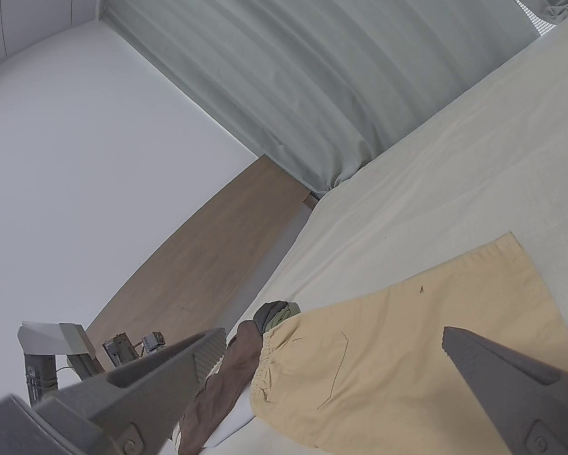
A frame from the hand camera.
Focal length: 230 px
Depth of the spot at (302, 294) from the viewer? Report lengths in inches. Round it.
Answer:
26
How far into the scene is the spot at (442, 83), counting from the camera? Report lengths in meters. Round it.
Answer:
0.71
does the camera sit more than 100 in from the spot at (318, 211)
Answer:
No.
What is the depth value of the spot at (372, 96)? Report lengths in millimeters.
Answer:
923
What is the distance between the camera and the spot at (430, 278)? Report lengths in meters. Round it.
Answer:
0.27
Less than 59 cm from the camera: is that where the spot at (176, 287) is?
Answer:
No.
